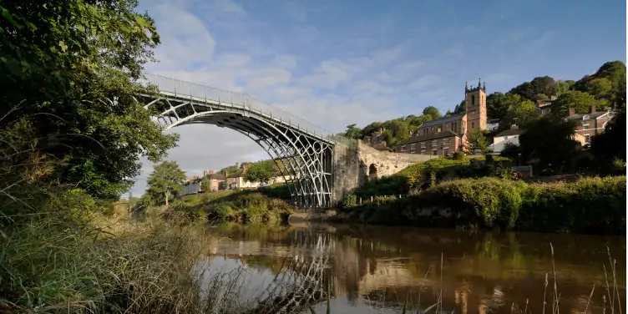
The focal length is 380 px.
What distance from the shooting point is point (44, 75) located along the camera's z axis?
152 inches

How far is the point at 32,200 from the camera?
3582 mm

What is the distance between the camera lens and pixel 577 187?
21016mm

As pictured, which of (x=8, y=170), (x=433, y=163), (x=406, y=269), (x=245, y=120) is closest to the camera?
(x=8, y=170)

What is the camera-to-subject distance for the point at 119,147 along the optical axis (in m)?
12.8

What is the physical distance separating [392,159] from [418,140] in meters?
24.9

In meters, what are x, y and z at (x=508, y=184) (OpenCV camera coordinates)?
(11.60, 1.66, 22.75)

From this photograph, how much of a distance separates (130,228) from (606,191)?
22641 mm

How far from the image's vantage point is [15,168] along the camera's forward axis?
3873 mm

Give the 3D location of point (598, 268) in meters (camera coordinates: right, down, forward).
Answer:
(7.68, 3.01, 10.34)

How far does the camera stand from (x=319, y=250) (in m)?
15.7

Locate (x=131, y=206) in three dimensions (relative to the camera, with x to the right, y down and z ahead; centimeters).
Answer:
(-366, 100, 767)

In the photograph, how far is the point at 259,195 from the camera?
40.0 meters

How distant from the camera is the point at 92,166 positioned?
39.8ft

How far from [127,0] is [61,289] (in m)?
9.50

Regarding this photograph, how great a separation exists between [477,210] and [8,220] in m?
23.5

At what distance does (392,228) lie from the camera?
2658 cm

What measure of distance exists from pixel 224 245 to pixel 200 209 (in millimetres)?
22351

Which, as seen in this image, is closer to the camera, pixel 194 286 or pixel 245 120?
pixel 194 286

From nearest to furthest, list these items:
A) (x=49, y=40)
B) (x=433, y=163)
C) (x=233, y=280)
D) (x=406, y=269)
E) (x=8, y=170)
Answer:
(x=8, y=170) < (x=49, y=40) < (x=233, y=280) < (x=406, y=269) < (x=433, y=163)

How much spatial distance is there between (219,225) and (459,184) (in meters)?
18.9

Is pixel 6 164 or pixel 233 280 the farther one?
pixel 233 280

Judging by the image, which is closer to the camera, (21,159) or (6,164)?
(6,164)
